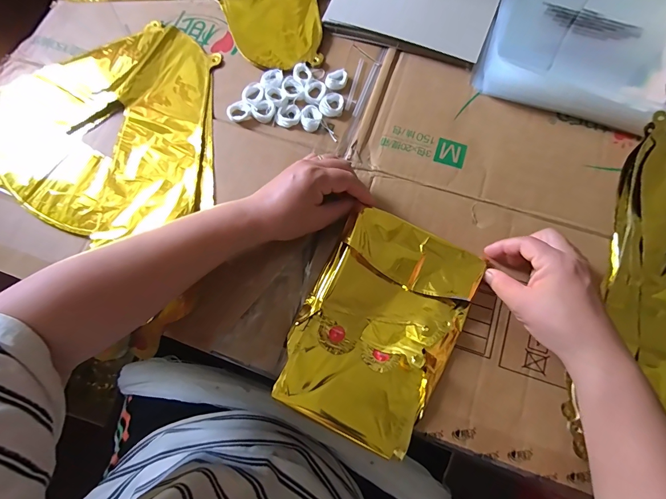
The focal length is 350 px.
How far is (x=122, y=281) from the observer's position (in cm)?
27.1

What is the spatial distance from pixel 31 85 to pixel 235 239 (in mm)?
384

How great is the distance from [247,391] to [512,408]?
0.34 metres

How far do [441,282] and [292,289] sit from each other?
0.15 m

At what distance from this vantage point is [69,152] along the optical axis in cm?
41.5

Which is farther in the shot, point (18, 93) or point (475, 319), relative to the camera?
point (18, 93)

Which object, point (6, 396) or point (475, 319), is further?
point (475, 319)

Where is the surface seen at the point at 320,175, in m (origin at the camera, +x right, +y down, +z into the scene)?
(-0.011, -0.068, 0.322)

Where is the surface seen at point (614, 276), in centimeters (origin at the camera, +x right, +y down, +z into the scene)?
(28.7, 2.8, 35.4)

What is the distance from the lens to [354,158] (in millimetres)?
405

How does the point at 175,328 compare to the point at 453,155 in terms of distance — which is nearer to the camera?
the point at 175,328

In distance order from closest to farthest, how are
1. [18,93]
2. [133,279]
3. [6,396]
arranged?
[6,396]
[133,279]
[18,93]

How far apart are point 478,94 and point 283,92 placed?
9.45 inches

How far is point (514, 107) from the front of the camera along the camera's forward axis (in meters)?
0.42

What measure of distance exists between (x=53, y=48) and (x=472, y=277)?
610mm

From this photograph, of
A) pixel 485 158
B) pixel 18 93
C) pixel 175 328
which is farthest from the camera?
pixel 18 93

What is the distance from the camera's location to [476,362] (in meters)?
0.34

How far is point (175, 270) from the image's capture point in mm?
296

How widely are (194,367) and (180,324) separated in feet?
0.64

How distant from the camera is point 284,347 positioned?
13.88 inches

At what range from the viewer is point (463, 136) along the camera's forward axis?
0.41 metres

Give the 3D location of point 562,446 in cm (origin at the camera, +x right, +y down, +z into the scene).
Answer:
(21.0, 18.0, 31.8)

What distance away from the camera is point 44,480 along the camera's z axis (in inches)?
8.36
